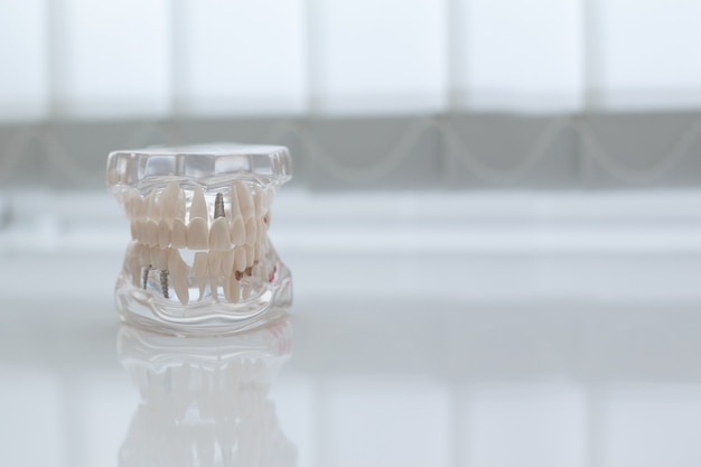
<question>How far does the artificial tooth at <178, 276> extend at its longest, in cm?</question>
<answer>About 2.1 cm.</answer>
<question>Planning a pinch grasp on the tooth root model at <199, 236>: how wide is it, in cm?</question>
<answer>About 7.0 cm, judging by the image.</answer>
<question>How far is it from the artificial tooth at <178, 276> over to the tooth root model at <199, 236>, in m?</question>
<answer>Estimated: 0.017 m.</answer>
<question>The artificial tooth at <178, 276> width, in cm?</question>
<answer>roughly 0.6 cm</answer>
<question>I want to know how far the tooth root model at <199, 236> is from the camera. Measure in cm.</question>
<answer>Close to 46.7 cm.</answer>
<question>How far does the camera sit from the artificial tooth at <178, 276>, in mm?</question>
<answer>Roughly 469 mm from the viewpoint.</answer>
